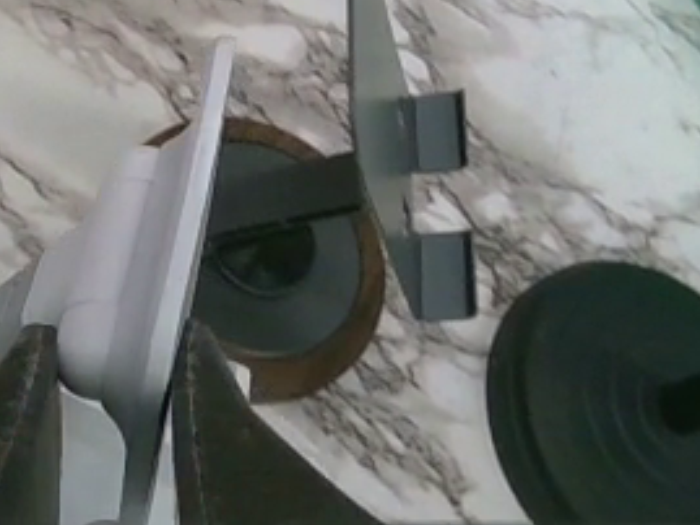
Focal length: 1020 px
[INFO] the surface at (680,521) to the surface at (464,469) straight line: 3 in
[INFO] camera range gap the surface at (680,521) over the surface at (42,331): 8 in
[INFO] further back: the surface at (480,123) or the surface at (464,469): the surface at (480,123)
